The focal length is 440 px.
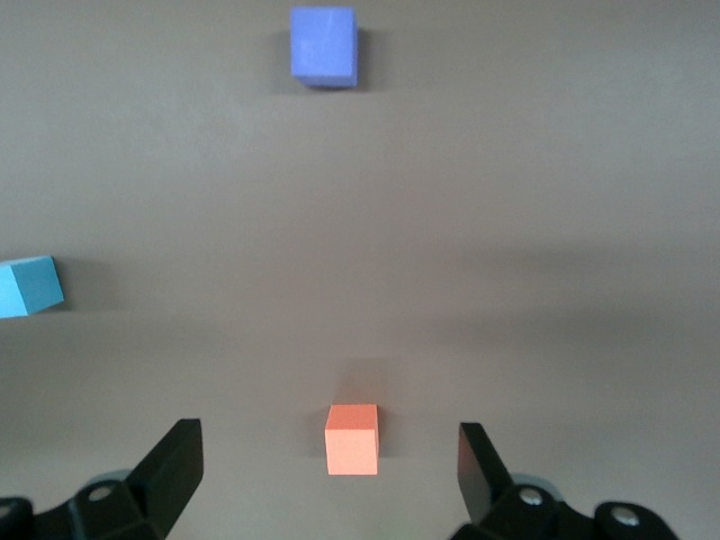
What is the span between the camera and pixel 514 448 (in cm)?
57.0

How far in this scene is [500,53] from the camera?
1.514ft

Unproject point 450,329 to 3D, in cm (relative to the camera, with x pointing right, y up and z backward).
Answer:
(10.8, -7.1, -53.7)

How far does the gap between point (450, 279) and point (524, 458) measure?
26.7 cm

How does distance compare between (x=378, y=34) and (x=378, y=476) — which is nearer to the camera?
(x=378, y=34)

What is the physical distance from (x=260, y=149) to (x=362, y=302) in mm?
217

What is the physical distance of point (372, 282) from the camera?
52.9 cm

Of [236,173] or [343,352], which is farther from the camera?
[343,352]

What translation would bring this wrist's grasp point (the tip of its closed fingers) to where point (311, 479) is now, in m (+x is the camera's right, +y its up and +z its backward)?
(-0.061, -0.229, -0.437)

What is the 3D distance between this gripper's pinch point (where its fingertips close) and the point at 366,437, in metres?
0.38

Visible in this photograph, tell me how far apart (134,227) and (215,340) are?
171 mm

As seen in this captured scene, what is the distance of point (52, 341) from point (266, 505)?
14.48 inches

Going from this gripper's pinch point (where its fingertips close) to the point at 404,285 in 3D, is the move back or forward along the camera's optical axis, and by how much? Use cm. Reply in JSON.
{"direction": "forward", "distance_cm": 36.4}

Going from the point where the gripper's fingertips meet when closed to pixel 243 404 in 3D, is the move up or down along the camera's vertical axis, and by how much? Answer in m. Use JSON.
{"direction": "down", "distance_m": 0.117}

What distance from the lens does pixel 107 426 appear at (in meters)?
0.60

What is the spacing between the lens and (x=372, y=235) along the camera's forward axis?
516 mm

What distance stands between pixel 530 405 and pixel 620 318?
153 millimetres

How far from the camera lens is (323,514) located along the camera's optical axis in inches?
24.15

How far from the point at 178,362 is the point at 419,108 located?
1.434 ft

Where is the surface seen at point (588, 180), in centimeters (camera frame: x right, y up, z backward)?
(25.4, 10.3, -48.6)

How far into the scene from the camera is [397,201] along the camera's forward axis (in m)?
0.51

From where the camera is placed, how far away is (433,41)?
0.46m

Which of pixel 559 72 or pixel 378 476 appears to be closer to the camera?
pixel 559 72

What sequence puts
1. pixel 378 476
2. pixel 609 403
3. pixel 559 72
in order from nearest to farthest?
pixel 559 72 → pixel 609 403 → pixel 378 476

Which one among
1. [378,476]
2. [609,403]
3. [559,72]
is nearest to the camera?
[559,72]

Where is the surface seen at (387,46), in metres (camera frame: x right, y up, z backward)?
(0.027, 0.243, -0.467)

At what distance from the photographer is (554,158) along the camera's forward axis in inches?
19.02
